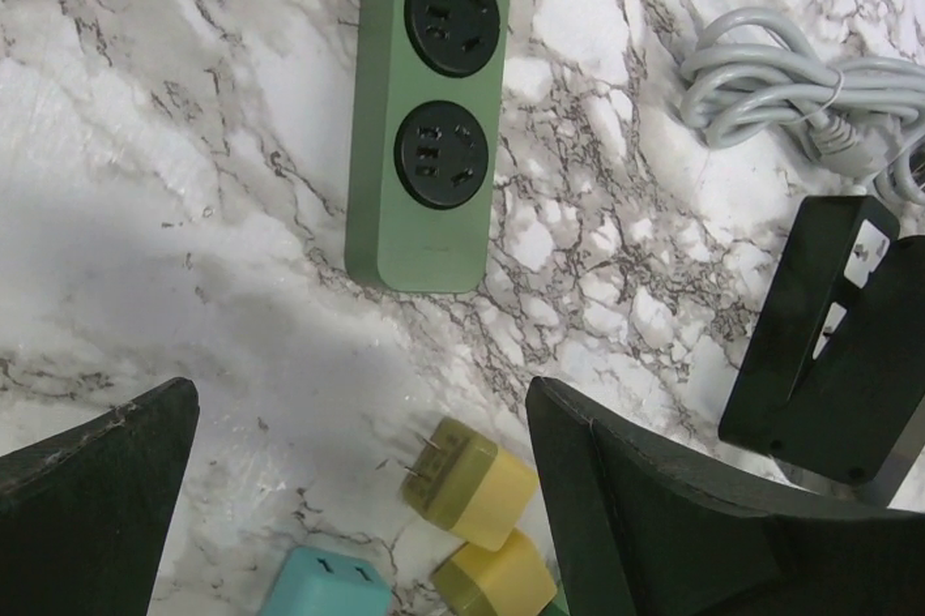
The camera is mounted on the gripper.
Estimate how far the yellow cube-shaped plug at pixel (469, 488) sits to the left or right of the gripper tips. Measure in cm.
3.9cm to the right
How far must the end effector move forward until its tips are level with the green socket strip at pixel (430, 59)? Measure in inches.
~4.1in
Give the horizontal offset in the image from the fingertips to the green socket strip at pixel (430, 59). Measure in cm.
2.1cm to the right
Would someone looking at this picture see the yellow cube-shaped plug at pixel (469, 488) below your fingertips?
yes
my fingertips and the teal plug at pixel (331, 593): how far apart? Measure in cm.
~10.4cm
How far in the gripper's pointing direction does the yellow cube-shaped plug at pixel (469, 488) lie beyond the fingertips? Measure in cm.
~1.2cm
